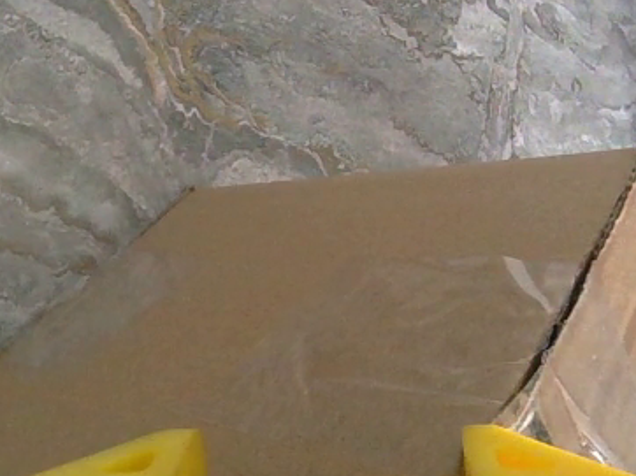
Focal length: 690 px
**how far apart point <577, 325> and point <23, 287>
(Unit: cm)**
Estimated: 16.6 centimetres.

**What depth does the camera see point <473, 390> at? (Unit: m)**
Looks like 0.103 metres.

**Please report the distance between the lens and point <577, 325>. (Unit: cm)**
I'd estimate 11.1 centimetres.

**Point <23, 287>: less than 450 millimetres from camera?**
Yes

